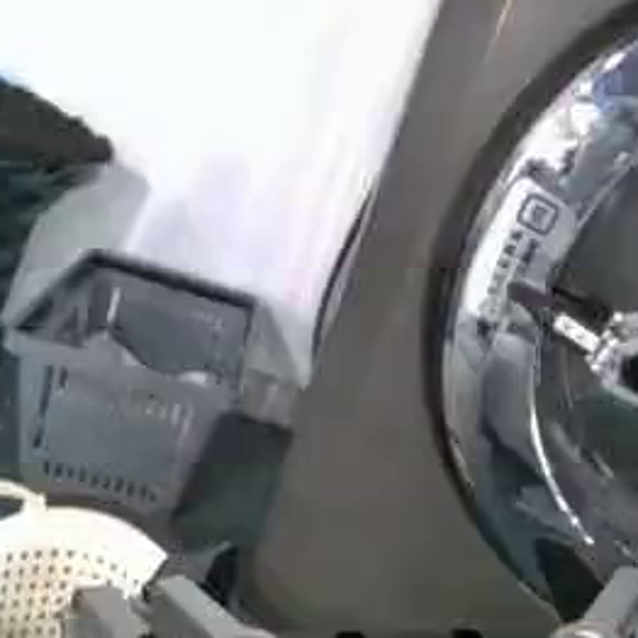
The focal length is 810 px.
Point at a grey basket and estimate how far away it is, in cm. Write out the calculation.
Position in the image: (120, 429)
Edge pixels: (15, 354), (223, 414)
Size in the image = √((223 − 15)² + (414 − 354)²) = 216 px
Real size ≈ 24.1 cm
Depth = focal length × real size ÷ size in the image = 810 × 24.1 ÷ 216 = 90.4 cm
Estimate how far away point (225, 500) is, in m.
1.133
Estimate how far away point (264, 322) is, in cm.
132.3
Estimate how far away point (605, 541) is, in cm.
64.2
